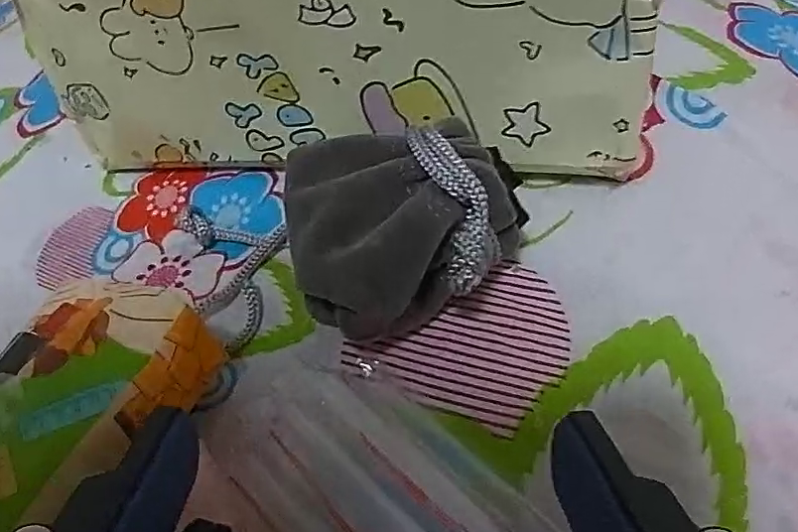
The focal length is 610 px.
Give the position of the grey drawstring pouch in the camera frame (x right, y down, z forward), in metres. (0.003, -0.010, 0.140)
